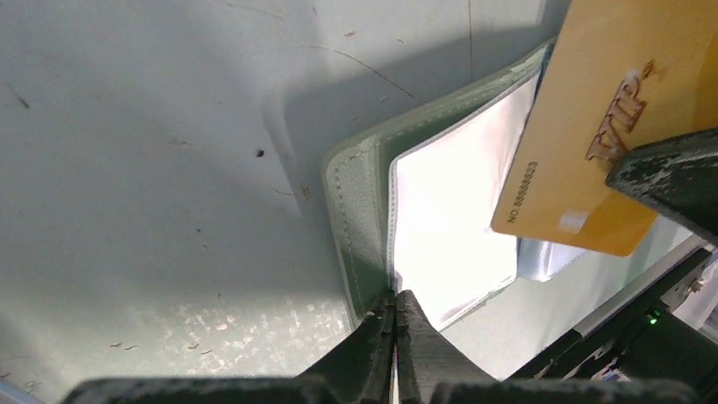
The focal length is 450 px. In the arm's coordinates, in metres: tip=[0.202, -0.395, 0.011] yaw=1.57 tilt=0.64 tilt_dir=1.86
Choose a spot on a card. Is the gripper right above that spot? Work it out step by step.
Card: pixel (660, 56)
Spot straight below the gripper: (387, 292)
Error right in the picture ~ 0.074 m
Error up in the picture ~ 0.071 m
Picture right, in the arm's axes = (cos(yaw), sin(yaw)) = (cos(1.57), sin(1.57)) = (0.001, 1.000)
Picture up, in the arm's axes = (-sin(yaw), cos(yaw)) = (-1.000, 0.001)
Move = error right * picture right + error up * picture up = 0.074 * (0.001, 1.000) + 0.071 * (-1.000, 0.001) = (-0.071, 0.074) m
New position = tip + move = (0.202, -0.395) + (-0.071, 0.074) = (0.131, -0.321) m
Distance to move = sqrt((-0.071)**2 + 0.074**2) = 0.103 m
Lined up (within 0.02 m)? 0.103 >= 0.02, so no
